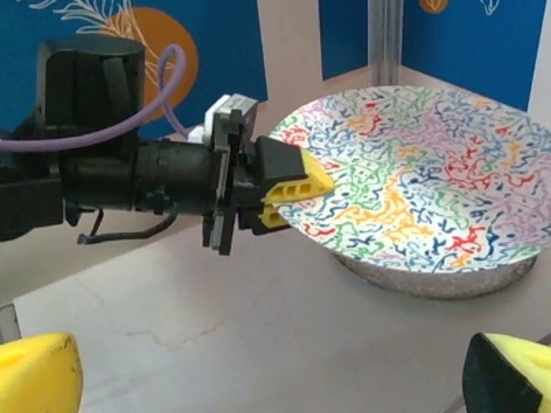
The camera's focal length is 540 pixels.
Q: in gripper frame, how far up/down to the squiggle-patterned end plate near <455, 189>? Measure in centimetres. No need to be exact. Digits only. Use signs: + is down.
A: 13
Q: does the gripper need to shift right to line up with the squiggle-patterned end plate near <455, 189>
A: yes
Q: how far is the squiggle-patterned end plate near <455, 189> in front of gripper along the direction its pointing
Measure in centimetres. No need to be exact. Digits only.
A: 30
